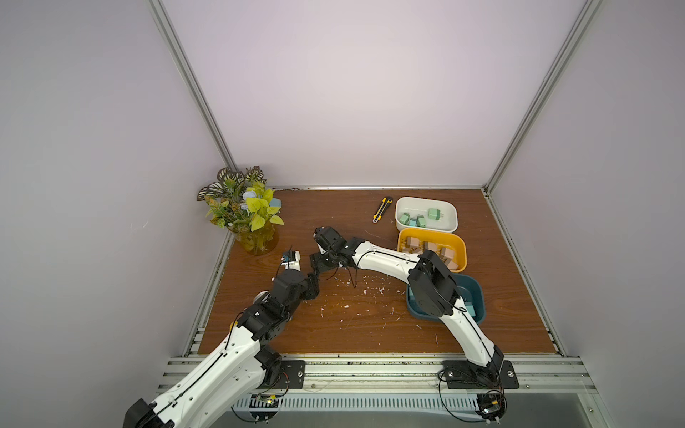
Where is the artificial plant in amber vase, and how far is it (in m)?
(249, 208), 0.819 m
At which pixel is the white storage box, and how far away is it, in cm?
(422, 213), 111.1 cm
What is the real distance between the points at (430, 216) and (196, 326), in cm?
97.7
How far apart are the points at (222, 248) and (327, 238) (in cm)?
59.4
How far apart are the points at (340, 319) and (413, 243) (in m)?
0.395
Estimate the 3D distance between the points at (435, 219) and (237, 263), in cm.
82.1
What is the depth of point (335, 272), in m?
0.744
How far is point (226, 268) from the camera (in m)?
0.993
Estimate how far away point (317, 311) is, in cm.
86.9
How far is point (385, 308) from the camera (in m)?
0.873
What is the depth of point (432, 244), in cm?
100.7
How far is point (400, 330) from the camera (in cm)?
83.0
